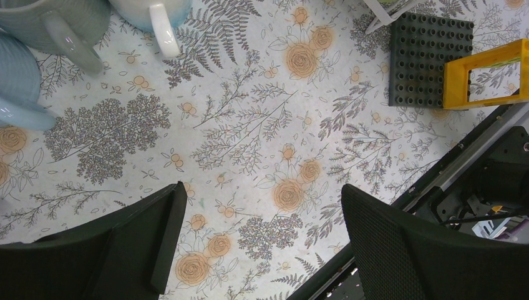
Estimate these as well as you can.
Query: Poking the light blue cup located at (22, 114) so it moves away from the image's vertical centre line: left or right side?
Result: right
Query: If I'm looking into the lens and want the ribbed grey mug located at (59, 26) moved next to the white mug located at (155, 15), do I move it to my left or right?
Result: left
Query: If the white mug located at (155, 15) were slid straight up to the top edge of the photo, would it still be in the right half?
Result: no
Query: Suppose a robot drags the light blue cup a little to the right. Relative to the image, is that toward the centre or away from the centre?
Result: toward the centre
